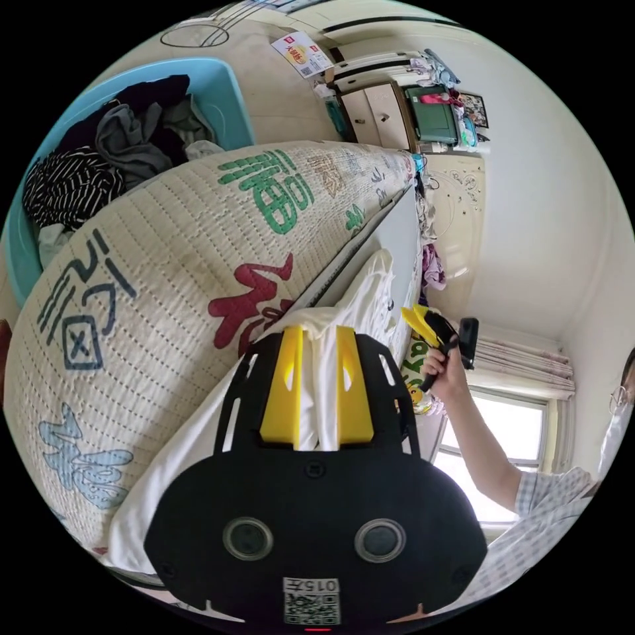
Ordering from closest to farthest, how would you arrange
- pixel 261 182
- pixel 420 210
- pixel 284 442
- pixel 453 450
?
pixel 284 442
pixel 261 182
pixel 420 210
pixel 453 450

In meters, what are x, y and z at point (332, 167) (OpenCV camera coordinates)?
(0.018, -0.210, 0.196)

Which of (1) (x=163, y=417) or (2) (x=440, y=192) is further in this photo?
(2) (x=440, y=192)

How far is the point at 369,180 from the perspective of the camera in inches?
11.60

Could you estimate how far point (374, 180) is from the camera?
0.310 m

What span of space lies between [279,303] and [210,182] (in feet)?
0.353

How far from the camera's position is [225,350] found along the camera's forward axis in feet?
0.384

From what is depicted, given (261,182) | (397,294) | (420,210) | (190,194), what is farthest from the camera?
(420,210)

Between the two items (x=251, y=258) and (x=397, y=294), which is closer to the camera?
(x=251, y=258)

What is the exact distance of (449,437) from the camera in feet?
4.072

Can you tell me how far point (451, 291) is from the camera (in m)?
1.527

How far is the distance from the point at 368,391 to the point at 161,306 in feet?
0.368

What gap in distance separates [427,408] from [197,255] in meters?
1.397

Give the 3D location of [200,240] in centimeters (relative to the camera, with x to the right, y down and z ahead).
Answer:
(-7.0, -4.9, 9.0)

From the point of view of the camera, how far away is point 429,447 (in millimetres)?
1131

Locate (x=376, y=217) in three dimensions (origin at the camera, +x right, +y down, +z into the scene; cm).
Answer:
(11.0, -20.4, 31.3)

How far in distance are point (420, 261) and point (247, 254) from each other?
130.9 centimetres

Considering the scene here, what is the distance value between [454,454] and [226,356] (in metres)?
1.946

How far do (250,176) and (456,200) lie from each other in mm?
1571

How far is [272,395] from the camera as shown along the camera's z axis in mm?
76

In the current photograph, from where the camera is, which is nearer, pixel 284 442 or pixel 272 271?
pixel 284 442

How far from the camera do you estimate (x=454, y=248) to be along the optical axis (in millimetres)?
1244

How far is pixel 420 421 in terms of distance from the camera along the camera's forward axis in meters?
1.293
